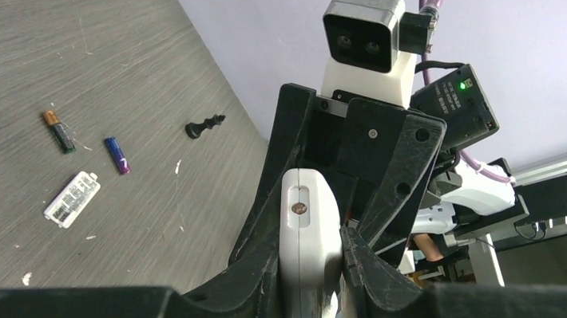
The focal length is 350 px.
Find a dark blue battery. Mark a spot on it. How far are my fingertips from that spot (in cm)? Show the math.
Where the fingertips would meet: pixel (310, 230), depth ≈ 14.9 cm
Dark blue battery: pixel (109, 142), depth ≈ 37.9 cm
Ahead = object depth − fingertip depth = 37.9 − 14.9 = 23.0 cm
Right of the fingertips ≈ -22.7 cm
Down from the fingertips ≈ -6.8 cm
Distance = √(ahead² + right² + down²) = √(23.0² + (-22.7)² + (-6.8)²) = 33.0 cm
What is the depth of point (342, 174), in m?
0.22
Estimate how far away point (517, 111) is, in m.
0.73
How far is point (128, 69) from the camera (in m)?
0.45
